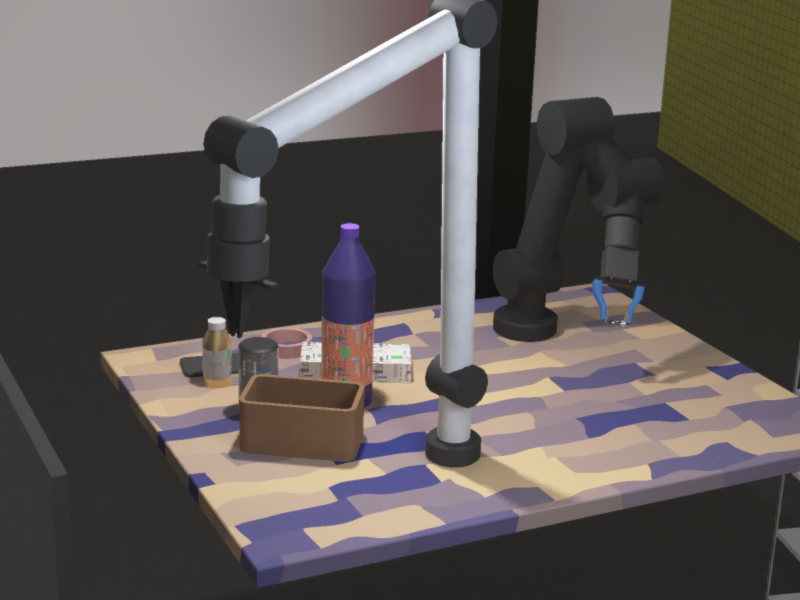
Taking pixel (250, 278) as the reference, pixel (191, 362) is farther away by 72 cm.
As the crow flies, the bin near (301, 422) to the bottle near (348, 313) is 22 cm.
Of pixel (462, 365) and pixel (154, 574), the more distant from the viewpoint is pixel (154, 574).
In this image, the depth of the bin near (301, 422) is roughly 229 cm.
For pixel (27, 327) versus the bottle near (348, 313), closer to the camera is the bottle near (348, 313).
